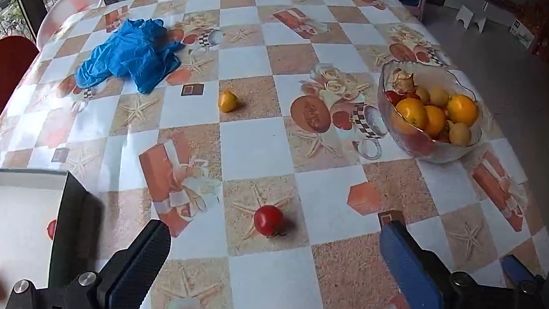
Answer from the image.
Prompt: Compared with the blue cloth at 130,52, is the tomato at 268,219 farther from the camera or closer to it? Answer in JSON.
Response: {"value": "closer"}

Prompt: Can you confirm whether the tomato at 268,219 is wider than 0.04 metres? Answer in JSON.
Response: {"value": false}

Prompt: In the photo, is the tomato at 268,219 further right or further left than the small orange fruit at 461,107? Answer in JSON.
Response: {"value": "left"}

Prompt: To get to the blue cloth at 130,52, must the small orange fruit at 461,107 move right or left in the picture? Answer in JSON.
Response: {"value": "left"}

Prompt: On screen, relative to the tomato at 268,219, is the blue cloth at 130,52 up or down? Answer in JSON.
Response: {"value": "up"}

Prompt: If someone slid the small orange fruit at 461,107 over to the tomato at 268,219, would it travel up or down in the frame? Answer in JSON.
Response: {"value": "down"}

